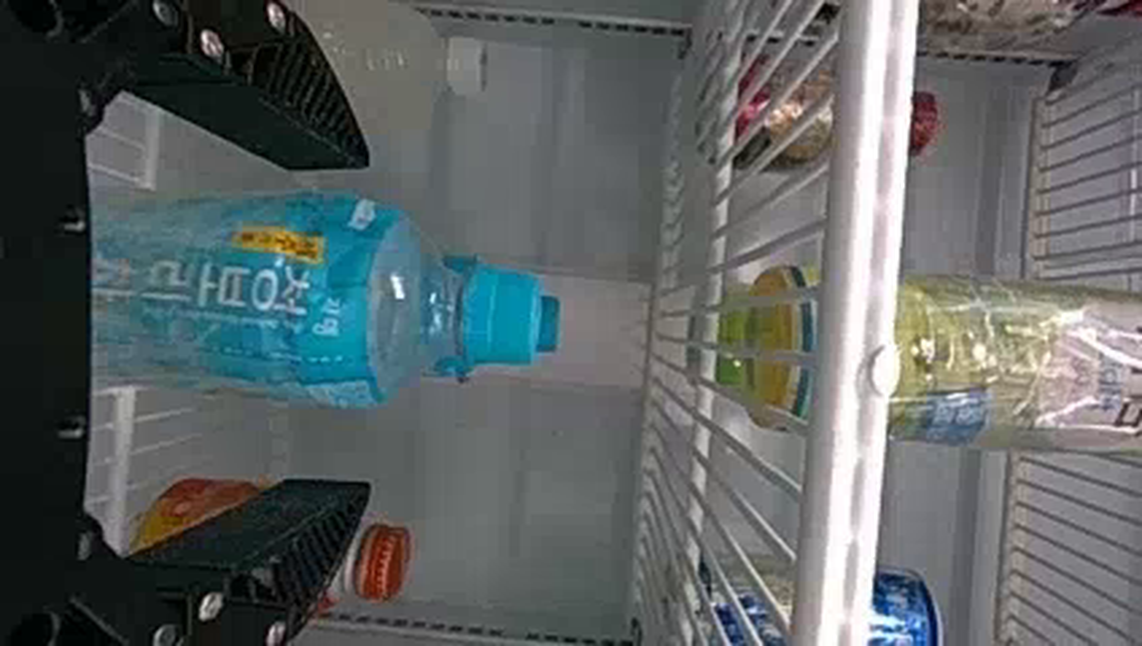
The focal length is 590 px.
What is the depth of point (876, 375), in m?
0.118
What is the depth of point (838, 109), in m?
0.124
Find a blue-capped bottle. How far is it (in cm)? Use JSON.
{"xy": [284, 297], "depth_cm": 15.9}
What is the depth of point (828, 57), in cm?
32.3
